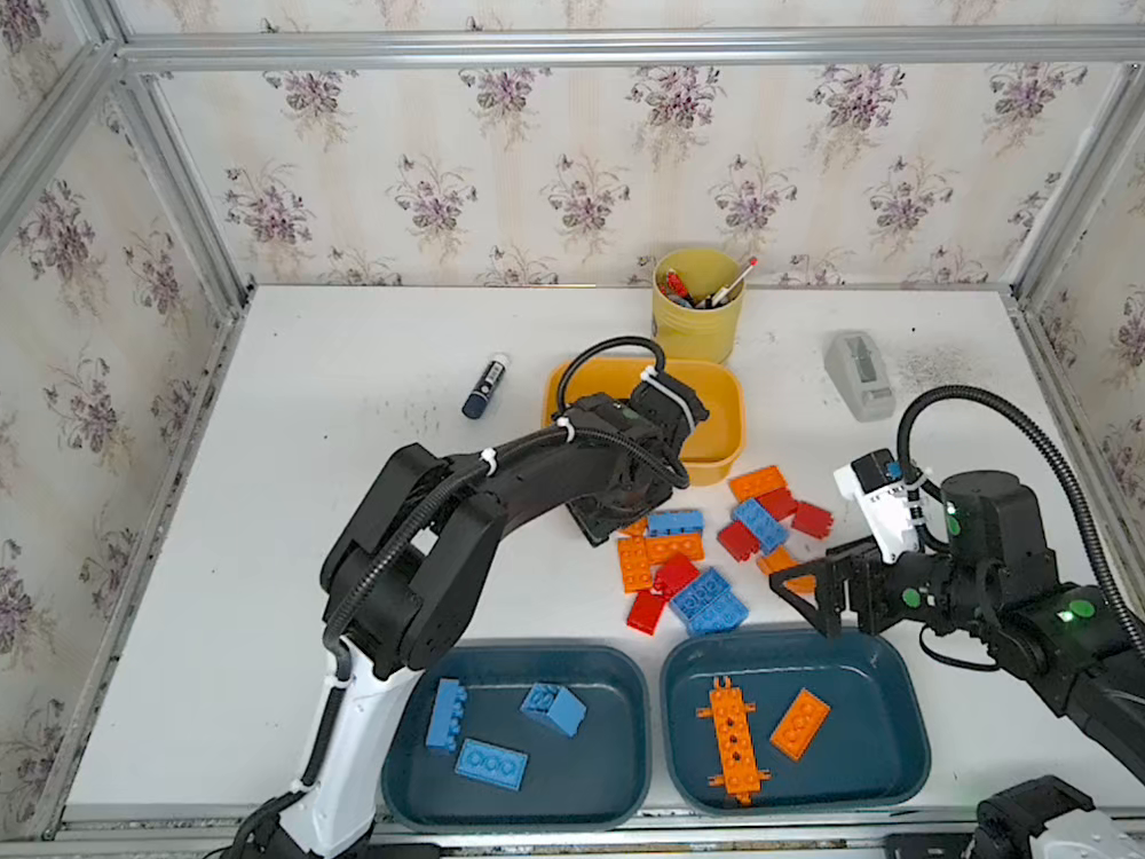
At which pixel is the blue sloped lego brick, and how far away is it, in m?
(559, 706), 0.814 m
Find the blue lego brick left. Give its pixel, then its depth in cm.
(497, 764), 80.4 cm
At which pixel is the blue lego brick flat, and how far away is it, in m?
(443, 735), 0.798 m
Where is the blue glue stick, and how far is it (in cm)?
(486, 383), 109.5 cm
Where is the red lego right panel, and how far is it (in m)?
(778, 502), 0.987 m
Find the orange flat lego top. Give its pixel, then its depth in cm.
(763, 481), 101.9 cm
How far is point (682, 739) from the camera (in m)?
0.83
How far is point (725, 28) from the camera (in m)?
1.00
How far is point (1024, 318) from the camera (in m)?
1.27
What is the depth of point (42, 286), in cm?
87.2
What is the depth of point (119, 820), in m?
0.80
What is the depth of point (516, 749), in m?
0.81
